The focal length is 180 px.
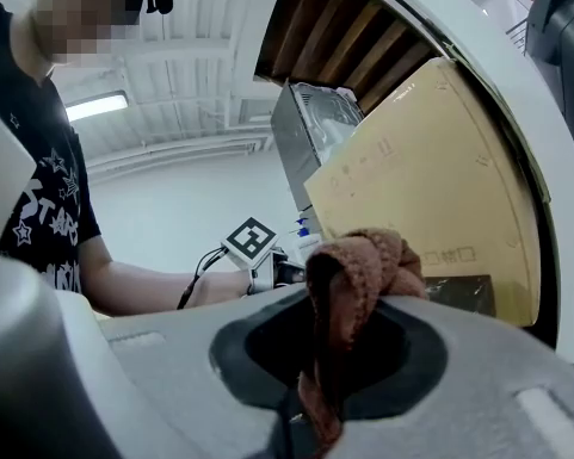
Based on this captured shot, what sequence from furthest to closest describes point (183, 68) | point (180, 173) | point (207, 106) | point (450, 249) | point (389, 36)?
point (180, 173), point (207, 106), point (183, 68), point (389, 36), point (450, 249)

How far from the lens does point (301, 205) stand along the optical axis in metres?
1.289

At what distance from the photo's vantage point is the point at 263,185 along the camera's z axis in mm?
2886

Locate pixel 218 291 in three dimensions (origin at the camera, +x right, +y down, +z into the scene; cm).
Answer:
(-9.5, 8.7, 25.4)

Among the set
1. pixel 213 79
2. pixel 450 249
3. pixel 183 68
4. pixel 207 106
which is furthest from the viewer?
pixel 207 106

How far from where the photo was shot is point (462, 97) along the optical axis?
0.419ft

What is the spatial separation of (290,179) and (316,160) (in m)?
0.416

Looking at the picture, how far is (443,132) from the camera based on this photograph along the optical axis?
175 mm

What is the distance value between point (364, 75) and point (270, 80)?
102.7 centimetres

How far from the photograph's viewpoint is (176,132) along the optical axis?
91.13 inches

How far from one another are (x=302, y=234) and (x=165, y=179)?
2.842 meters

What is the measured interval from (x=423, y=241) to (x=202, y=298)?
378 mm

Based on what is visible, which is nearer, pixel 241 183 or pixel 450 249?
pixel 450 249

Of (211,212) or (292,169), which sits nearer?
(292,169)

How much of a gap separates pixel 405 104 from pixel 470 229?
23.4 cm

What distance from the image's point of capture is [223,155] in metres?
2.780

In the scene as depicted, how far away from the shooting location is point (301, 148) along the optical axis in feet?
3.450

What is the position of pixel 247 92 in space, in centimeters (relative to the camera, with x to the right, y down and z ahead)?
(-51.6, -150.1, 170.0)

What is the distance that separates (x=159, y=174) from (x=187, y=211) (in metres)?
0.758

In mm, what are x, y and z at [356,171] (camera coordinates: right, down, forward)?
(151, -128, 363)

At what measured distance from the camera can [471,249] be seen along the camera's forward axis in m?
0.202

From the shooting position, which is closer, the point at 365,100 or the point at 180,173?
the point at 365,100

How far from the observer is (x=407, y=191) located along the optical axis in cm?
27.3
